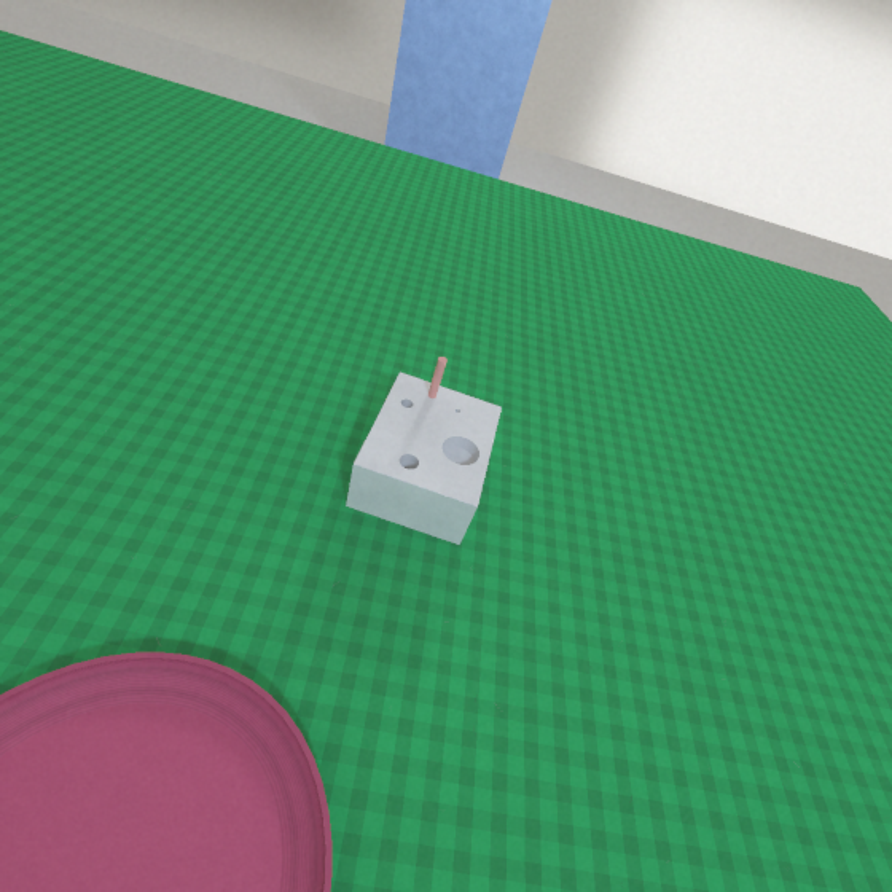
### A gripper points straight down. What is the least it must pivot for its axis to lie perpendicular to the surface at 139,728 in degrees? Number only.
0

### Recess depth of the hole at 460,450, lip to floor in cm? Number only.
1.2

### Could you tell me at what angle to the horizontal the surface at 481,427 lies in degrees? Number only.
0

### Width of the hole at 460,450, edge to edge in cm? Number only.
2.9

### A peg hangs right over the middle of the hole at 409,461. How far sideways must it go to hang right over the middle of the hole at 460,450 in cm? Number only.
4.3

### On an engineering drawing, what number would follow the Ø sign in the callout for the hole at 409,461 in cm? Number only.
1.4

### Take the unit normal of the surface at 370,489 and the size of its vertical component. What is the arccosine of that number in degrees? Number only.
90

